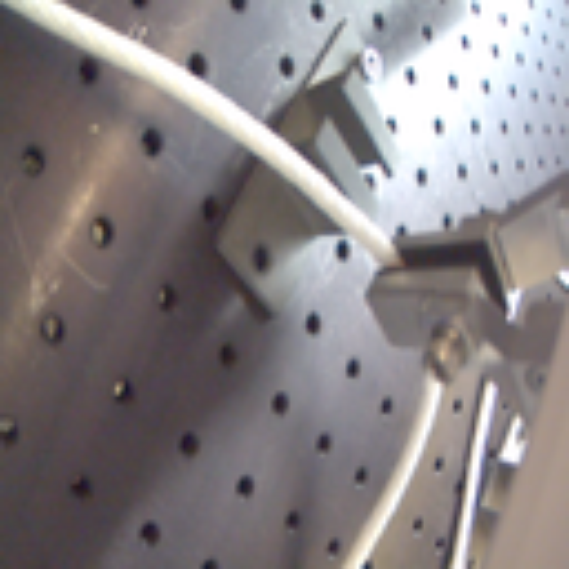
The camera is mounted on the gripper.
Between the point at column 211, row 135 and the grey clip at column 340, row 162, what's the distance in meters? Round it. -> about 0.04 m
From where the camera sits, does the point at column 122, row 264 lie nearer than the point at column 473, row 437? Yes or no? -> yes
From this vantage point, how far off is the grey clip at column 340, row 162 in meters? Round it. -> about 0.14 m
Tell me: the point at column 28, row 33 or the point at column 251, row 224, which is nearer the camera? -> the point at column 28, row 33
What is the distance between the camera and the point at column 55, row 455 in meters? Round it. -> about 0.12 m
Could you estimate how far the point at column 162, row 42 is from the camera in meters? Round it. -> about 0.13 m
